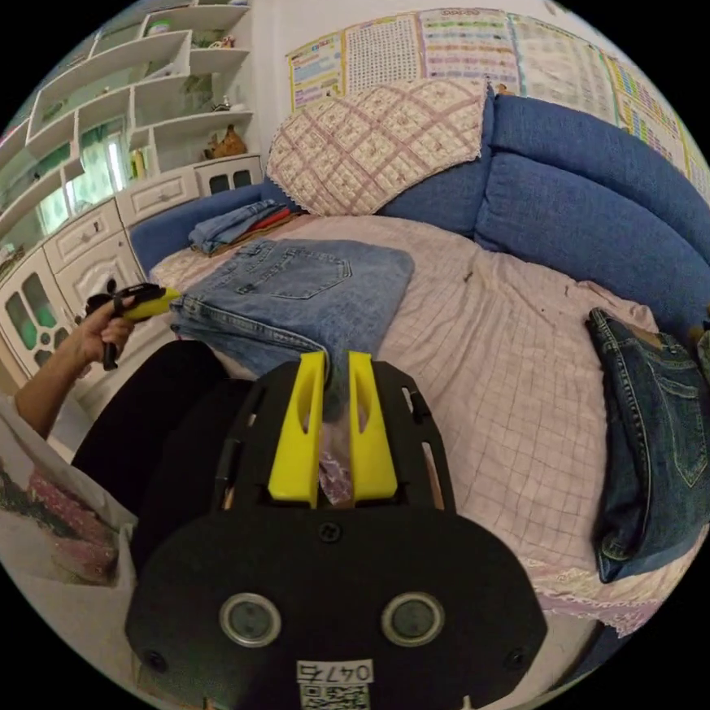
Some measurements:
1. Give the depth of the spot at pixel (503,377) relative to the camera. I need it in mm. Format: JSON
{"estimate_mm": 339}
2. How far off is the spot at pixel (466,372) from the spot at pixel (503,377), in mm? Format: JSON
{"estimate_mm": 71}
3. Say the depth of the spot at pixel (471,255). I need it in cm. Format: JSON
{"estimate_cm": 72.3}
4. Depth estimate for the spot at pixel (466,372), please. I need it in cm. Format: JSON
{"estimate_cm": 34.8}
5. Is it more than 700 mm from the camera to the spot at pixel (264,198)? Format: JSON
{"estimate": true}
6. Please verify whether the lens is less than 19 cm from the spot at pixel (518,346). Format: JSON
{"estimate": false}
